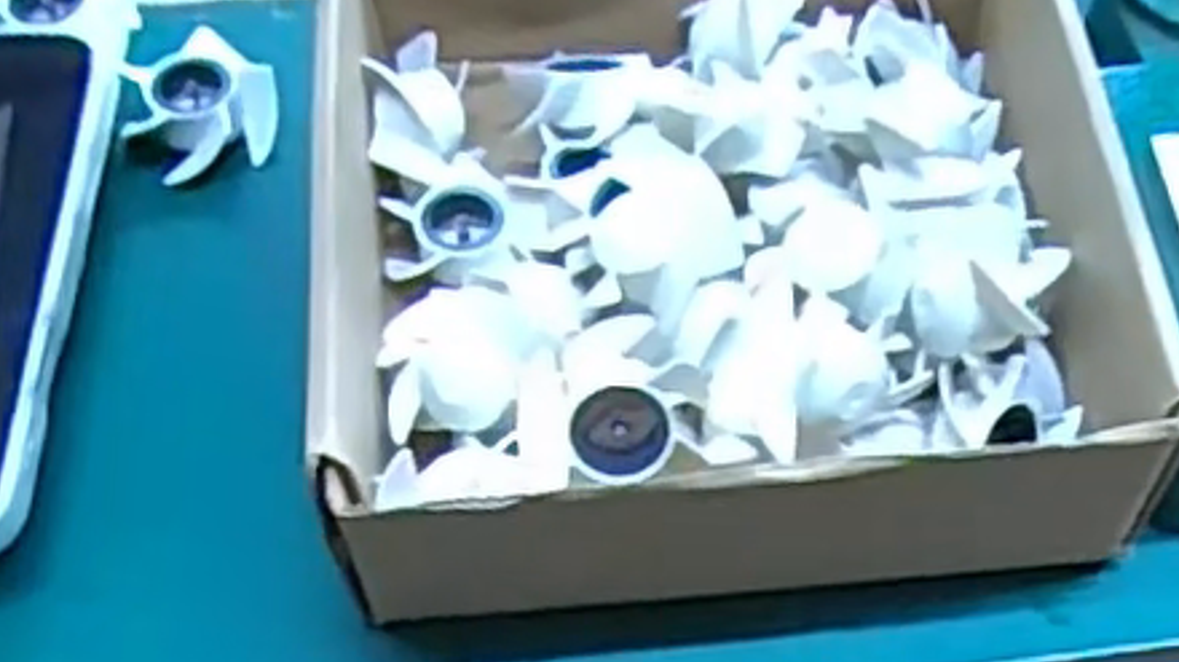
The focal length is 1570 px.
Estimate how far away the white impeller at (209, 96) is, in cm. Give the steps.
Edge pixels: (196, 26), (196, 181)
True size ≈ 4.5 cm
Apparent size = 181 − 26 = 155 px
Depth = focal length × true size / apparent size = 1570 × 4.5 / 155 = 45.6 cm
